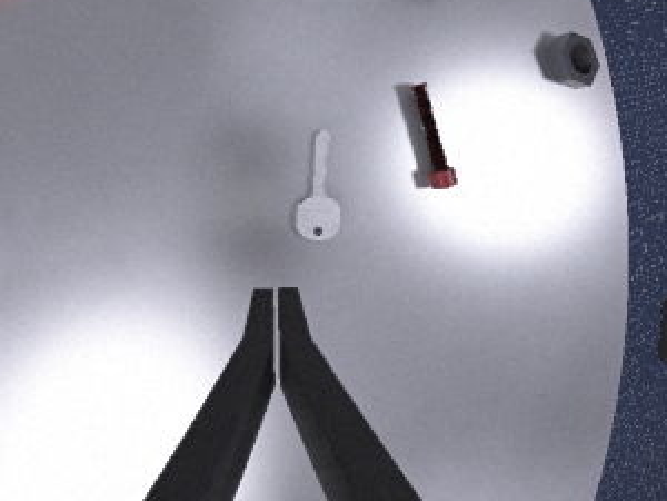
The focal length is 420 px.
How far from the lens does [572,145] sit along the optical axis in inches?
7.81

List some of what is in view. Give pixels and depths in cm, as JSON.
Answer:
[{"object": "bolt", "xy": [434, 143], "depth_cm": 17.4}, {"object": "key", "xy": [319, 203], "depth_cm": 17.5}]

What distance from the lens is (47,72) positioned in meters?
0.142

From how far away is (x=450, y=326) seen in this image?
0.672 ft

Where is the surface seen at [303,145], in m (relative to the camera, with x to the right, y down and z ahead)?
(-0.012, -0.043, 0.172)

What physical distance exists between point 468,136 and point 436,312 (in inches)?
3.32

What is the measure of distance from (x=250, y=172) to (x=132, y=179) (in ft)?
0.166

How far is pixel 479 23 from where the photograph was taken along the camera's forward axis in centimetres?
17.5

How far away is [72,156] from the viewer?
6.03 inches

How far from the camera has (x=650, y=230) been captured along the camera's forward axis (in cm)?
120.4

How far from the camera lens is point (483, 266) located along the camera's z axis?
201 millimetres

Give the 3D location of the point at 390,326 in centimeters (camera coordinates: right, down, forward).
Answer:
(2.7, 3.6, 19.8)

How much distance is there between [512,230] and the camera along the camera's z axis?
201 millimetres
